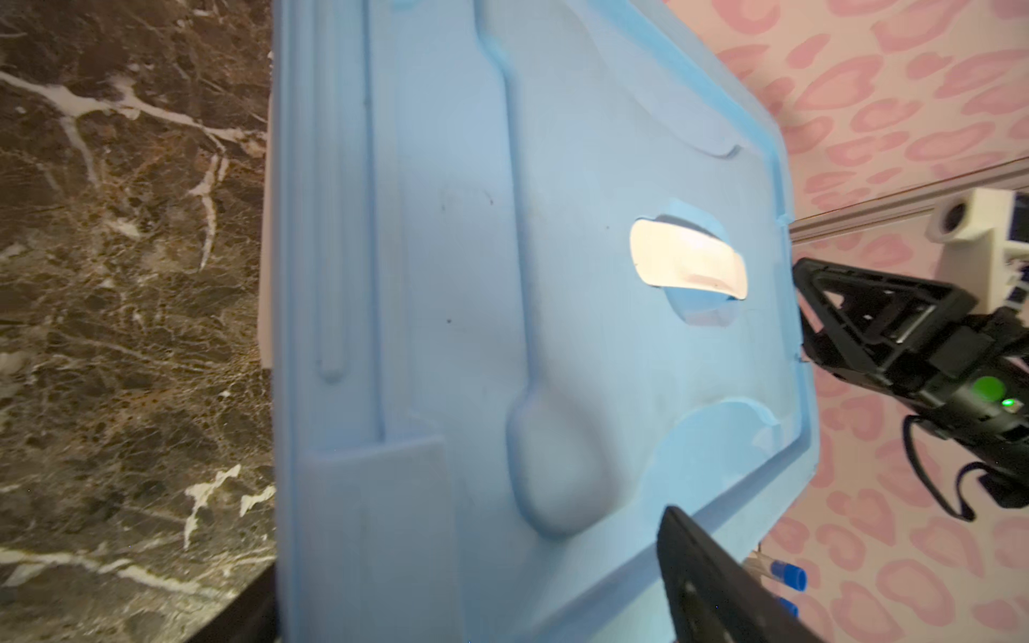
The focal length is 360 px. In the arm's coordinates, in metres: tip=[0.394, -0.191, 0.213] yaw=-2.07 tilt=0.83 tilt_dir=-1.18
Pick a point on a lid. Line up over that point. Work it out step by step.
Lid: at (502, 279)
Where the gripper would land: (498, 529)
Error right in the picture ≈ 0.001 m
Error up in the picture ≈ 0.063 m
Picture right, in the arm's axes = (cos(yaw), sin(yaw)) = (cos(-2.07), sin(-2.07)) = (-0.479, -0.878)
Picture up, in the arm's axes = (-sin(yaw), cos(yaw)) = (0.878, -0.479)
Move = error right × picture right + error up × picture up = 0.001 × (-0.479, -0.878) + 0.063 × (0.878, -0.479) = (0.055, -0.031) m
Target = tip + move = (0.394, -0.191) + (0.055, -0.031) = (0.449, -0.222) m
Length of the move = √(0.055² + (-0.031)²) = 0.063 m
Lined up before moving (within 0.02 m)? 0.063 ≥ 0.02, so no
